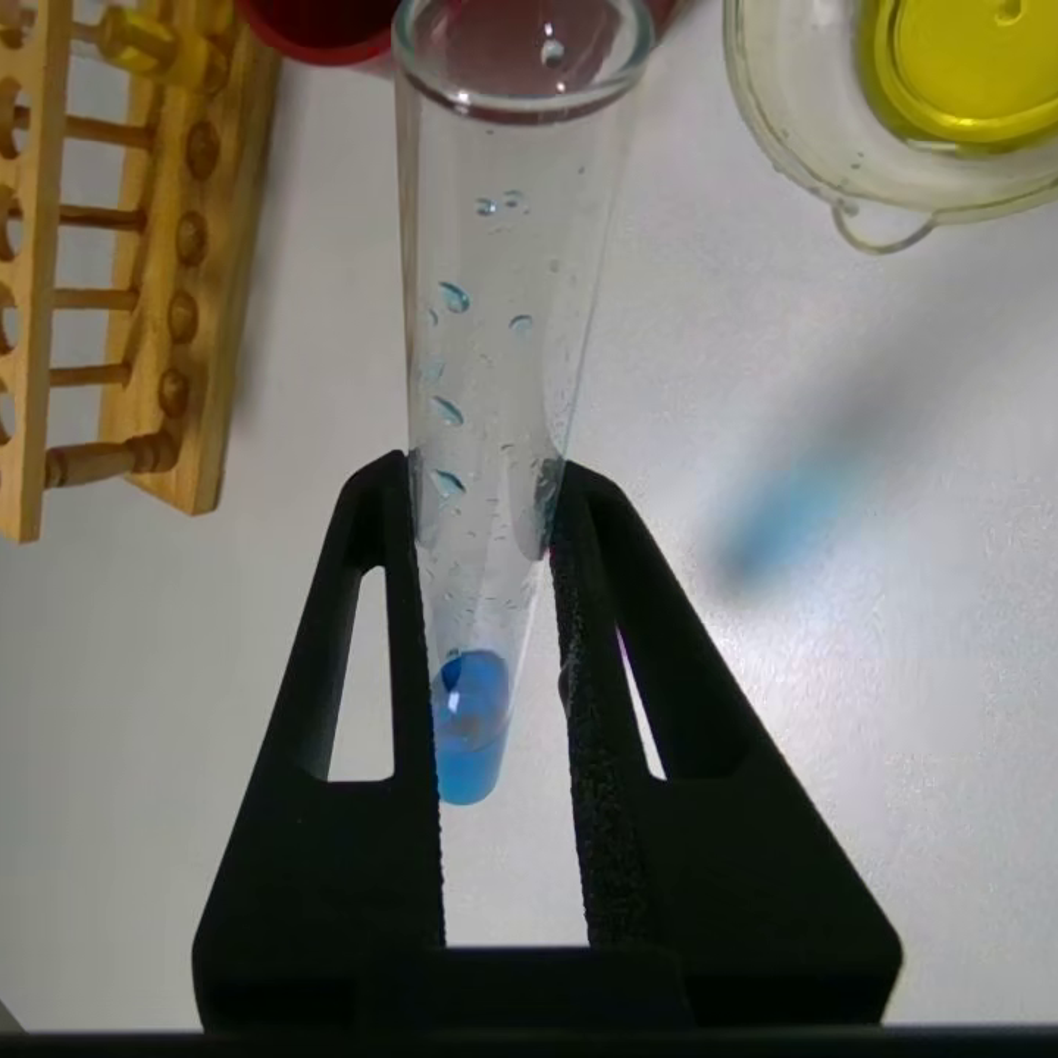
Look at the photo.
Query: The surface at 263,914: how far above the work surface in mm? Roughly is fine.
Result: 200 millimeters
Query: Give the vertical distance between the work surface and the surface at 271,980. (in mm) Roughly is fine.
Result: 203 millimeters
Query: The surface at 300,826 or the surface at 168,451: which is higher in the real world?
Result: The surface at 300,826
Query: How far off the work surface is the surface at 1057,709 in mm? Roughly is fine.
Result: 0 millimeters
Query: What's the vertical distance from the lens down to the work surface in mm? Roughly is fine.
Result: 243 millimeters
